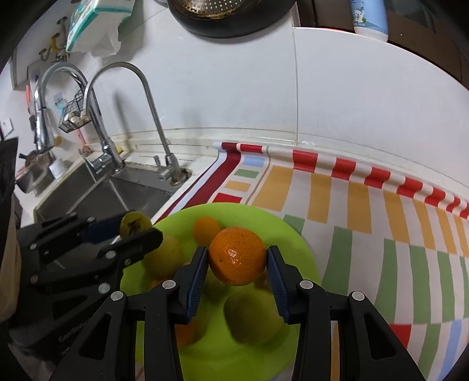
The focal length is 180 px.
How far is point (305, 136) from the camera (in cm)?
28.0
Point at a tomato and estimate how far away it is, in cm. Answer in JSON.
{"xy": [135, 224], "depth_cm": 12.5}
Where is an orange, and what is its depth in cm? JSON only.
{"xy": [237, 255], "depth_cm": 10.7}
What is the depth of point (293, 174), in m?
0.298
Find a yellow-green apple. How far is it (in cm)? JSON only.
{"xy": [252, 315], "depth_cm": 10.9}
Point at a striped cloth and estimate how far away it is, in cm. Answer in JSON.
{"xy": [366, 211], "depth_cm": 21.6}
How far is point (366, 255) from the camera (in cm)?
17.0
